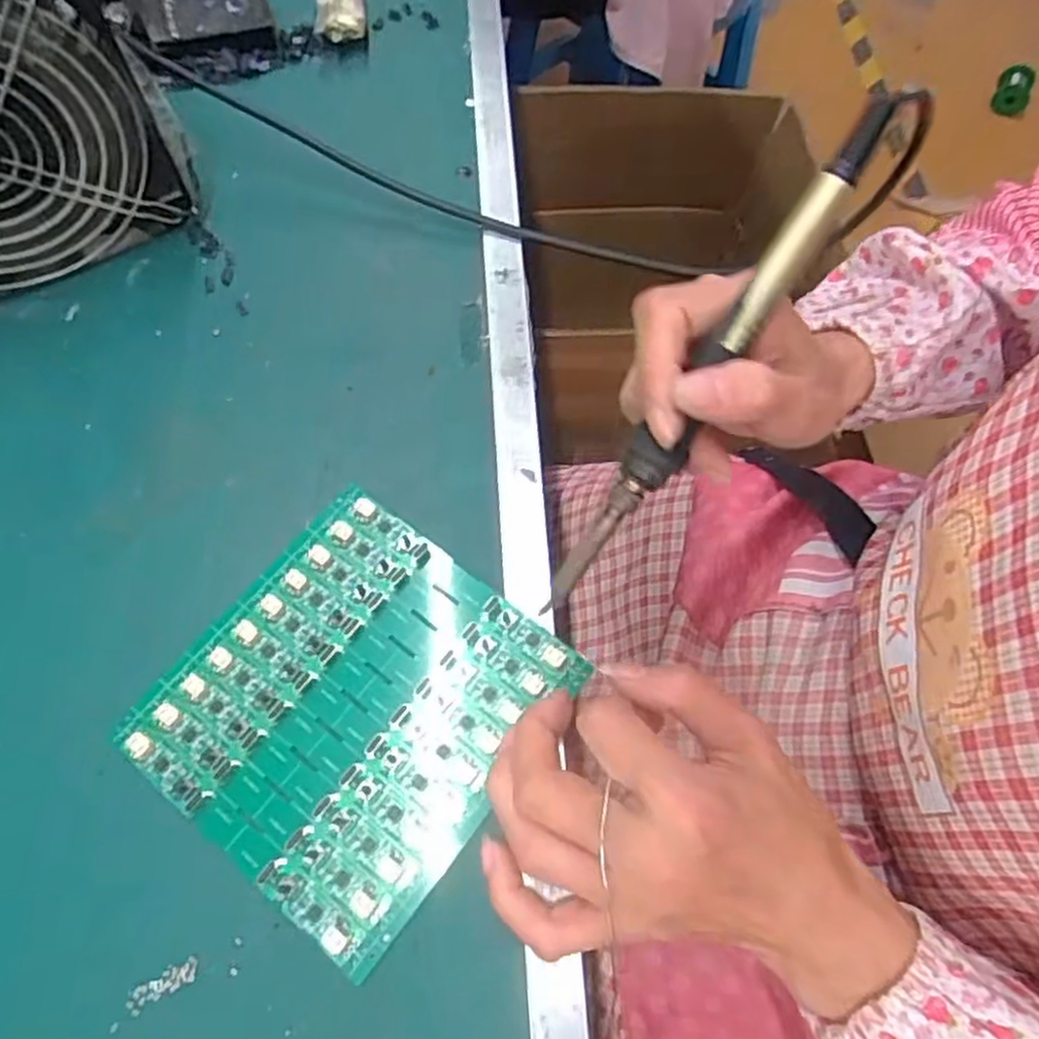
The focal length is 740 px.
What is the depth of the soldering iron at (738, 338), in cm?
25.9
